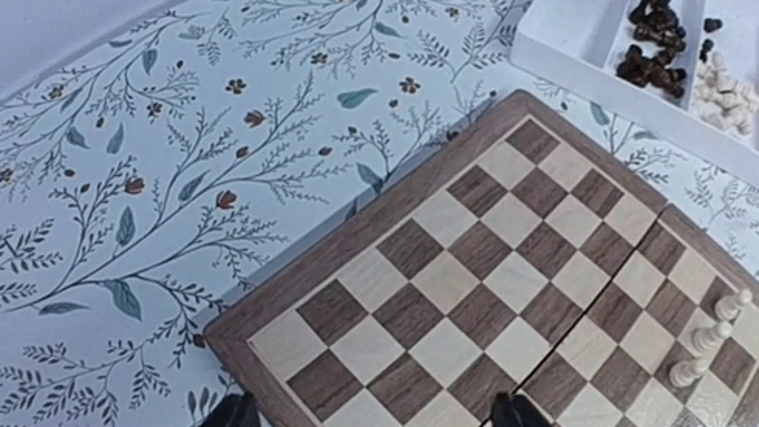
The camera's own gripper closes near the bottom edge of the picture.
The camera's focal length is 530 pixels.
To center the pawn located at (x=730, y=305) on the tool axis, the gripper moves 226 mm right and 119 mm down.
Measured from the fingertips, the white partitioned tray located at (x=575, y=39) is 444 mm away.
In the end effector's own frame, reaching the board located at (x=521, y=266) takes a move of 88 mm right, 107 mm down and 184 mm forward.
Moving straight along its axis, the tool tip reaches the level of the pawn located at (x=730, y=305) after 144 mm.
